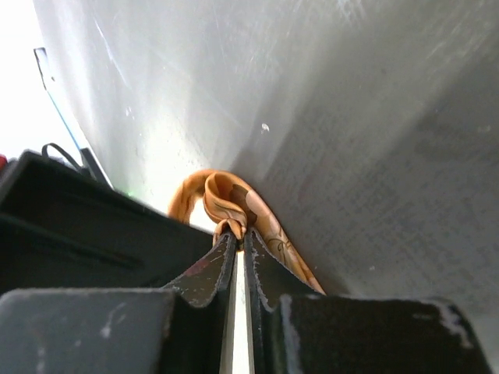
Quick one: fingertip distance to the fabric at x=232, y=204? [inches]
=> 0.6
